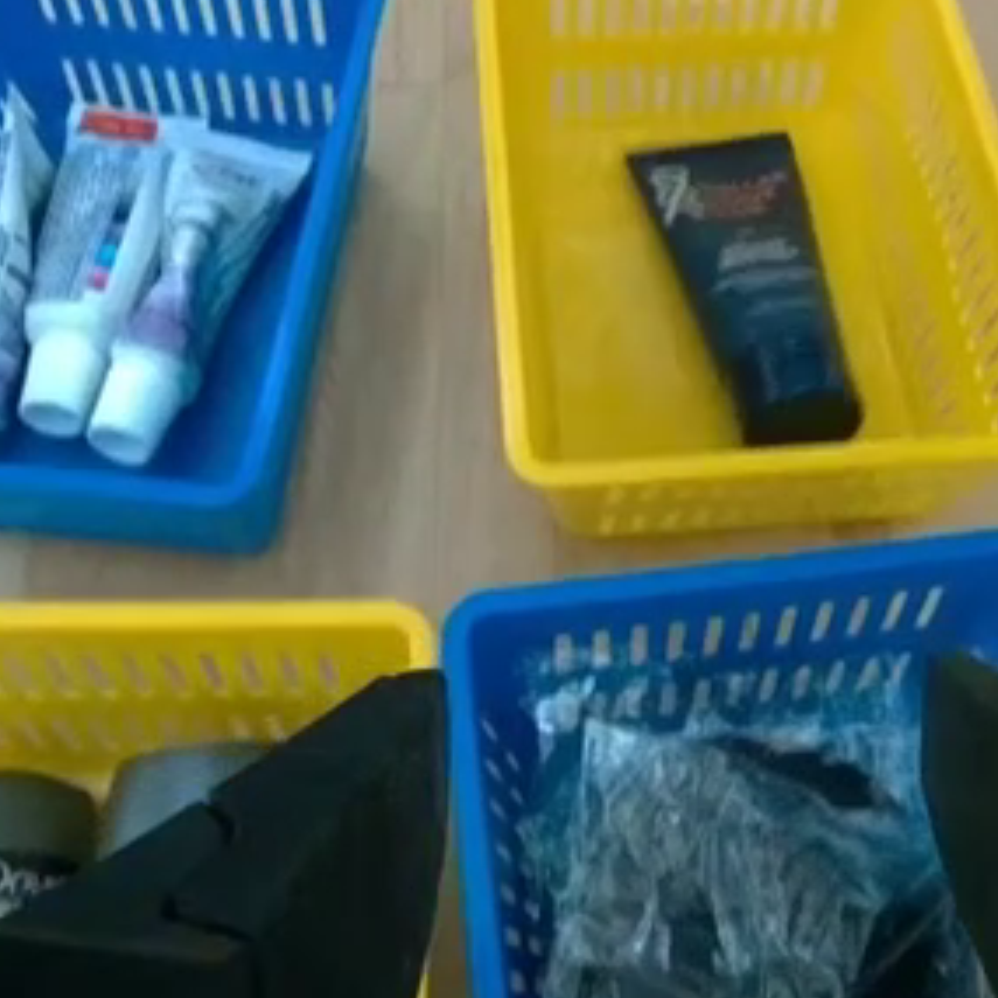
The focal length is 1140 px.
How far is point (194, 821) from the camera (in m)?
0.072
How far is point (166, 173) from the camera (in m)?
0.290
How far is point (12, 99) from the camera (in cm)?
28.1
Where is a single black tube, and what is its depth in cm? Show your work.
Position in the image: (761, 292)
Endpoints: (690, 309), (826, 274)
Apparent size = √((826 - 690)² + (309 - 274)²) = 140 px
True size ≈ 3.4 cm
Distance = focal length · true size / apparent size = 1140 · 3.4 / 140 = 27.7 cm
